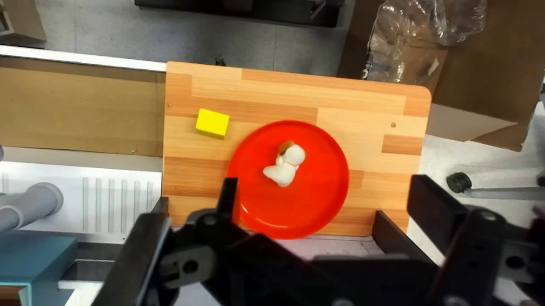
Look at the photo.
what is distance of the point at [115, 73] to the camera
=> 20.1 inches.
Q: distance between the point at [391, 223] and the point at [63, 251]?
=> 17.8 inches.
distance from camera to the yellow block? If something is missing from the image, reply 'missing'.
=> 16.8 inches.
